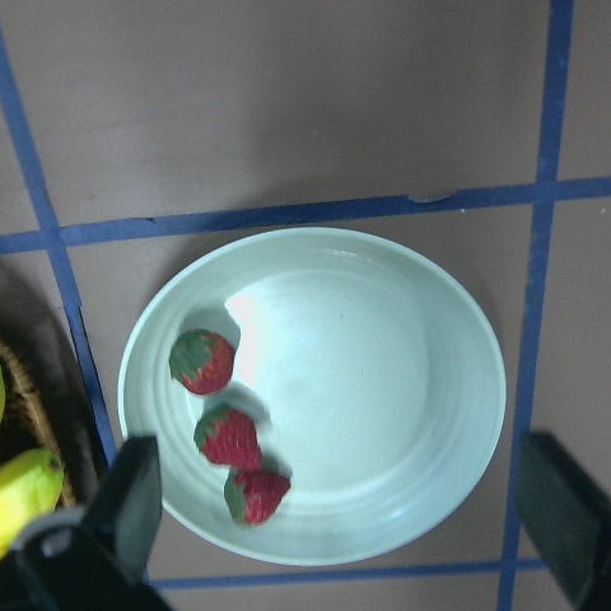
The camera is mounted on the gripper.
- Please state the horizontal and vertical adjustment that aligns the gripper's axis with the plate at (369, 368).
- right 2.5 cm and down 2.7 cm
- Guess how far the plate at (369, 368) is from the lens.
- approximately 31.3 cm
